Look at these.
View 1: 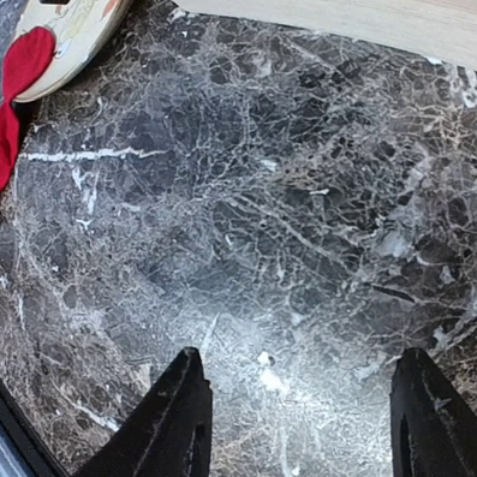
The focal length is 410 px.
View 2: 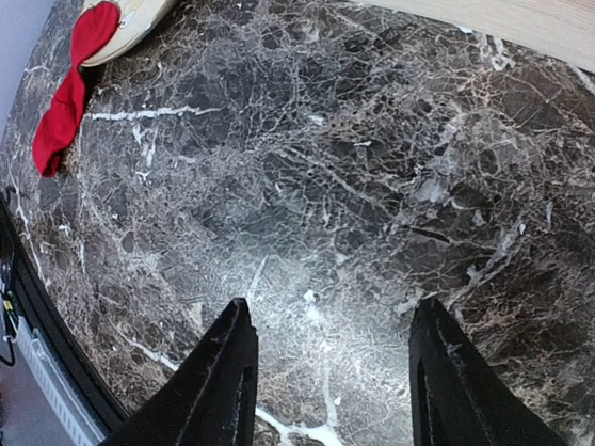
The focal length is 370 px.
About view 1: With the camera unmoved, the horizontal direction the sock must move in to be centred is right.
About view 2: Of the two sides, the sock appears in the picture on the left.
